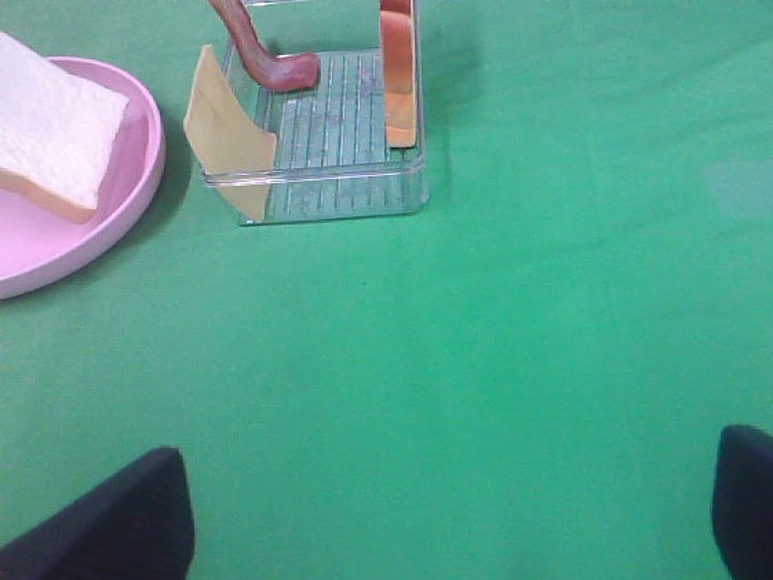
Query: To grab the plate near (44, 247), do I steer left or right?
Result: Easy: left.
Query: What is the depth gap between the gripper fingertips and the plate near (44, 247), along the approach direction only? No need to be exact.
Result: 32 centimetres more.
